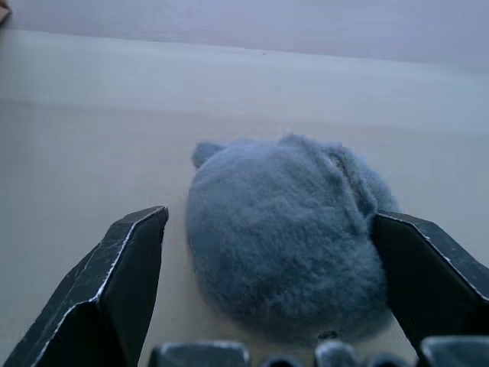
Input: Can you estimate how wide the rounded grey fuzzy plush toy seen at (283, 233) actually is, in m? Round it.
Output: 0.06 m.
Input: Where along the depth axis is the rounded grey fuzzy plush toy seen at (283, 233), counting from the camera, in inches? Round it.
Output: 3 in.
